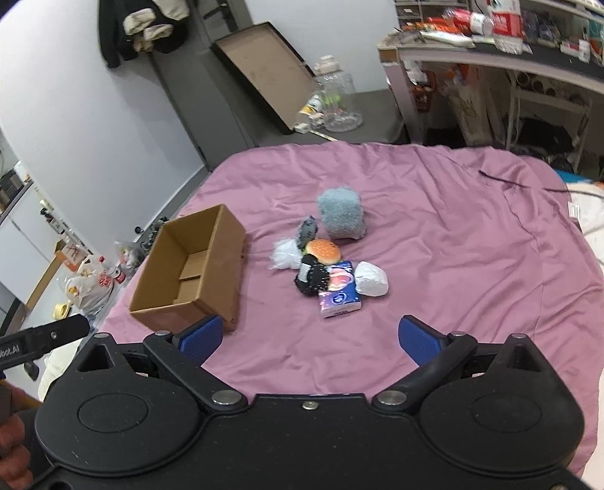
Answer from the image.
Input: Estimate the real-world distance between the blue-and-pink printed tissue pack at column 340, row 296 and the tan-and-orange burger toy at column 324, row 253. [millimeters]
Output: 76 millimeters
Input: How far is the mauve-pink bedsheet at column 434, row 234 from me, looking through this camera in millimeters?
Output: 388 millimeters
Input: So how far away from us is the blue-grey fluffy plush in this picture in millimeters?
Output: 406 millimeters
